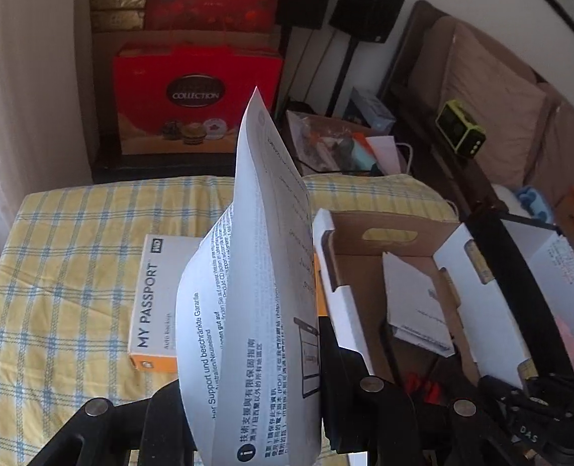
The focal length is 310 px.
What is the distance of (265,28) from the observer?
567 millimetres

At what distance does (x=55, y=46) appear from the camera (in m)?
0.290

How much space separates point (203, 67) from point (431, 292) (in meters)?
0.531

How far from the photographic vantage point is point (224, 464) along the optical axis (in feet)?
0.201

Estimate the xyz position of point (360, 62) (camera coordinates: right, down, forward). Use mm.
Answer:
(272, -630, 1001)

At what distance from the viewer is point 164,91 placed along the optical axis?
1.730ft

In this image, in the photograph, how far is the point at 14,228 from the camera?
241 millimetres

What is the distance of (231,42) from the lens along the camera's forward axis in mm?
556

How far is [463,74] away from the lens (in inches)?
31.00

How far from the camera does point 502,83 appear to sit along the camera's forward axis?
2.674 ft

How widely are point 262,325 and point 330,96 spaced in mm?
1134

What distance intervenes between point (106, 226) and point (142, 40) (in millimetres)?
460

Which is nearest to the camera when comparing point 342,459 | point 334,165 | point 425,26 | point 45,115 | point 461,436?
point 461,436

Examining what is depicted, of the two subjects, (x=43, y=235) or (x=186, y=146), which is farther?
(x=186, y=146)

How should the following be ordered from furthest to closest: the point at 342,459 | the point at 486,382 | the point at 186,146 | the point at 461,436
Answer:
the point at 186,146, the point at 486,382, the point at 342,459, the point at 461,436

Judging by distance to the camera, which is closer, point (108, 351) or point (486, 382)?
point (108, 351)

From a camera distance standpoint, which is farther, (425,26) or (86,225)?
(425,26)

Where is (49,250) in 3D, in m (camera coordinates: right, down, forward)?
(-0.235, 0.014, 0.242)

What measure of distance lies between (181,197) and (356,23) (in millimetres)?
780

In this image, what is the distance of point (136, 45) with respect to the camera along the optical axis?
1.577 feet

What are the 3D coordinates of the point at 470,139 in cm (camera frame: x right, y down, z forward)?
(42.7, -22.1, 61.0)

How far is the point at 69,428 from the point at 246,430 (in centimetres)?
4.6
